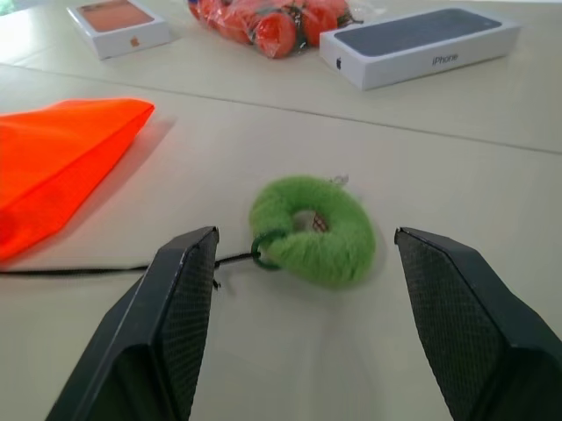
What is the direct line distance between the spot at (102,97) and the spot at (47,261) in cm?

Estimated: 21.4 cm.

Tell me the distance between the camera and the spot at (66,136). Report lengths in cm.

Close to 23.9 cm.

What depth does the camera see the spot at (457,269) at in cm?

Approximately 7.0 cm.

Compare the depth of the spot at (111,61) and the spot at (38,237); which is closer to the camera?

The spot at (38,237) is the nearer one.

